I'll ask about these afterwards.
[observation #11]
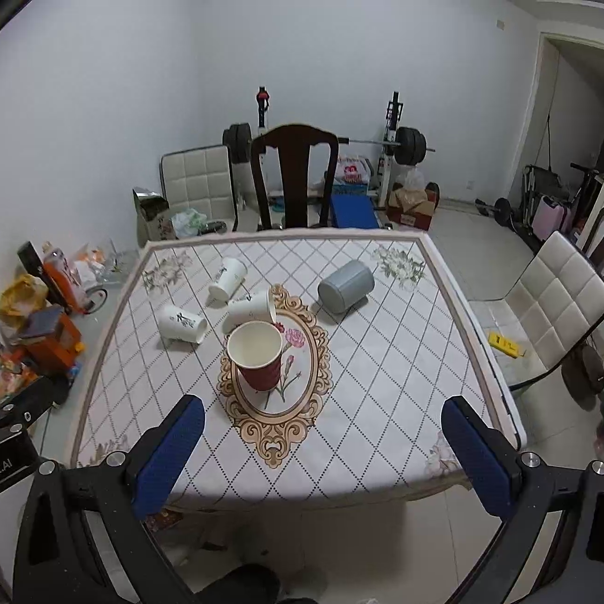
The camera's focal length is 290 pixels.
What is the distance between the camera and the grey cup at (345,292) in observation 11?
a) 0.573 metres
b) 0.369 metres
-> a) 0.573 metres
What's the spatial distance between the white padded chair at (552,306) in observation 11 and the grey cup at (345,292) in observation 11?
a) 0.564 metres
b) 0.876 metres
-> b) 0.876 metres
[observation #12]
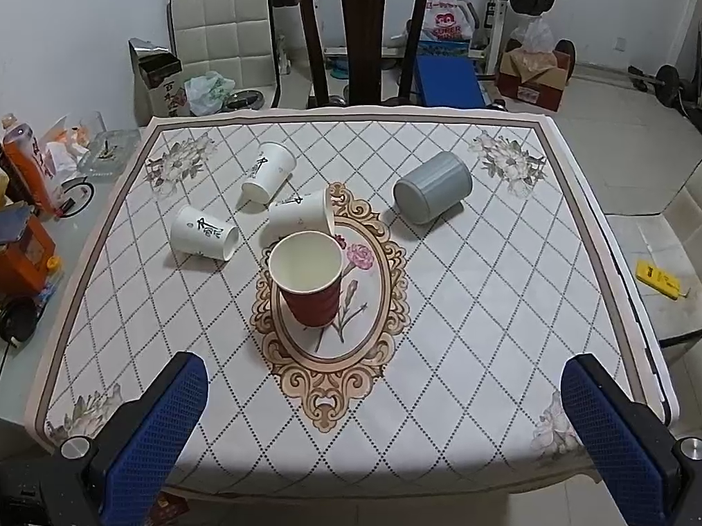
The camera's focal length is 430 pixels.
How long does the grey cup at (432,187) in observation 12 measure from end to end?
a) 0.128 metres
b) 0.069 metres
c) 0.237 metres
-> a) 0.128 metres
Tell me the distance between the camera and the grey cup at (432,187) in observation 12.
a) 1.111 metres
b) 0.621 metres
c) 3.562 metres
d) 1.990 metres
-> b) 0.621 metres
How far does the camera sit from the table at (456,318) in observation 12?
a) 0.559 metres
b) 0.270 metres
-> a) 0.559 metres
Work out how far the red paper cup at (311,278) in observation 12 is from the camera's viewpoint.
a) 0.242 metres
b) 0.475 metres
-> b) 0.475 metres
